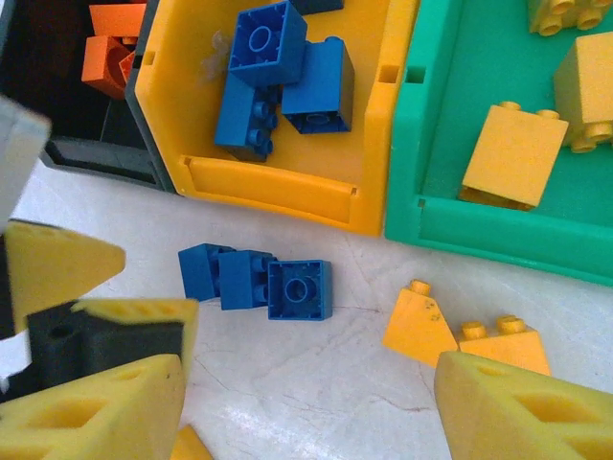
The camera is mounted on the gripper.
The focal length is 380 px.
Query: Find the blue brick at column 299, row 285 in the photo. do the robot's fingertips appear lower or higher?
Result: lower
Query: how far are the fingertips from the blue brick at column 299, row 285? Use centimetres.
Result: 11.6
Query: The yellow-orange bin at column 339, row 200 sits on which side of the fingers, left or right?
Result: right
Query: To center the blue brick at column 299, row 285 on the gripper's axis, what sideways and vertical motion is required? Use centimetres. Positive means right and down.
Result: [-0.4, 4.7]
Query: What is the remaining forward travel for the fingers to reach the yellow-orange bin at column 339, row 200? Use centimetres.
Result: 9.7
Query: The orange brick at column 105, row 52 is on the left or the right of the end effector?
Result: left
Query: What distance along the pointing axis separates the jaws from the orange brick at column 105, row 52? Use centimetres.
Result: 21.2
